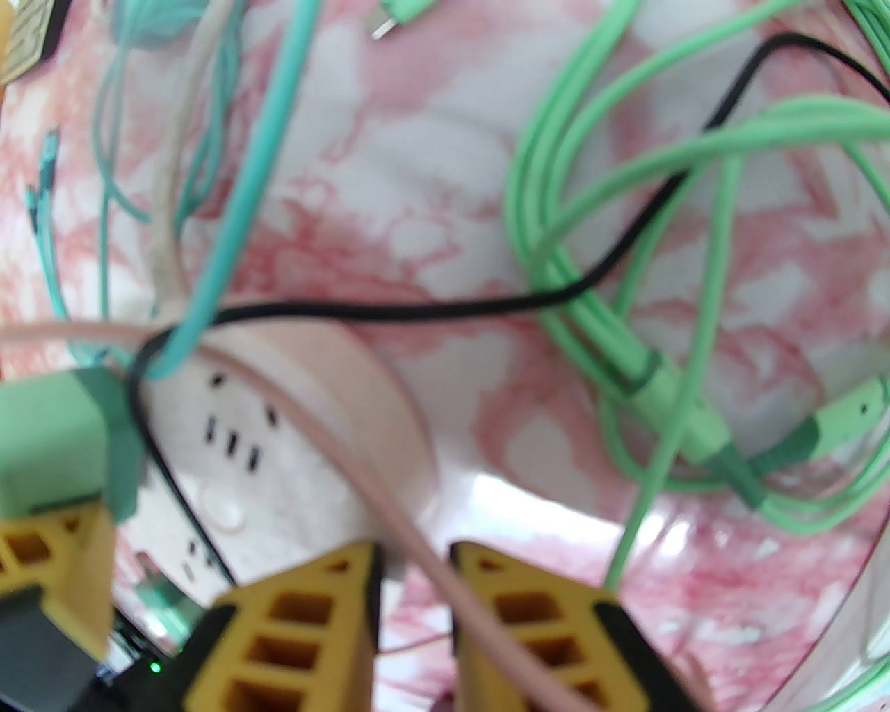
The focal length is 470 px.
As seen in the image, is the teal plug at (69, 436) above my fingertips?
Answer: Yes.
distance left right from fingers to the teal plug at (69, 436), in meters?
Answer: It comes to 0.08 meters to the left.
